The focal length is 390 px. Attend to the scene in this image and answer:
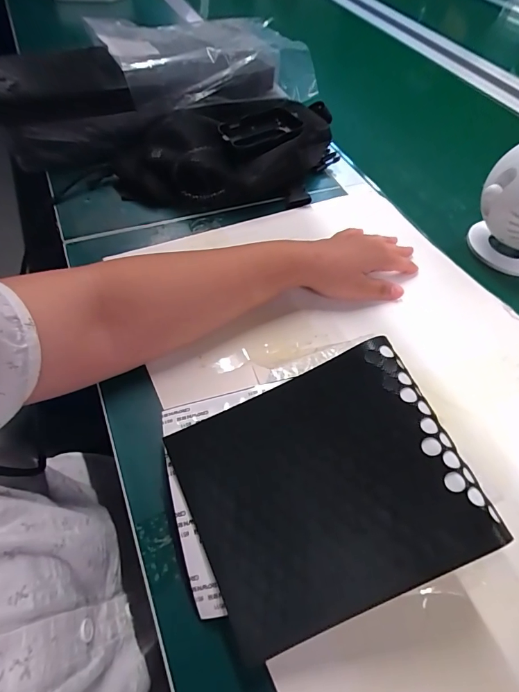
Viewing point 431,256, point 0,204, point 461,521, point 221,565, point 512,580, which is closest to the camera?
point 461,521

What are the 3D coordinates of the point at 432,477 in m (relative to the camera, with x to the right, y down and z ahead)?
(0.098, 0.074, 0.218)

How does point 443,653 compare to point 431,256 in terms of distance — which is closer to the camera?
point 443,653

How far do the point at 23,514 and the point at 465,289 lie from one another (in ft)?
1.408

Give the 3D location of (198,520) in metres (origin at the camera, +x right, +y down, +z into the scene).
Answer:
(-0.037, 0.107, 0.237)

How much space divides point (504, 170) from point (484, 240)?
9.6cm

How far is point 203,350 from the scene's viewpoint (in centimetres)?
34.1

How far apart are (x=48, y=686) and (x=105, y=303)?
22.5cm

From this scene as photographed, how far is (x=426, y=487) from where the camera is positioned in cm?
21.7

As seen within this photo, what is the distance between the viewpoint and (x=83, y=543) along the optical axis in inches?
10.41

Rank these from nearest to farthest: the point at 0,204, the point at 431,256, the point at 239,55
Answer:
the point at 431,256
the point at 239,55
the point at 0,204

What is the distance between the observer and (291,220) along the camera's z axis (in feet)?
1.554

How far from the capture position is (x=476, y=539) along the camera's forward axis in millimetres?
202

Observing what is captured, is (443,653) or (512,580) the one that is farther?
(512,580)

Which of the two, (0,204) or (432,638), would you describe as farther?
(0,204)

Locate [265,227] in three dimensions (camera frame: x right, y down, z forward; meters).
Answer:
(0.007, -0.143, 0.466)

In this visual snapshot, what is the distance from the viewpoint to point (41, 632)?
203 millimetres

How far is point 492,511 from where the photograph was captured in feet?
0.683

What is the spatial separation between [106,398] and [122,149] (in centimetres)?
32.4

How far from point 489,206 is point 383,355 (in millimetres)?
266

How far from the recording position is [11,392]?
24.0cm

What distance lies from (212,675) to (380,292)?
12.90 inches

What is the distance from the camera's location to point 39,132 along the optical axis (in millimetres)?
444
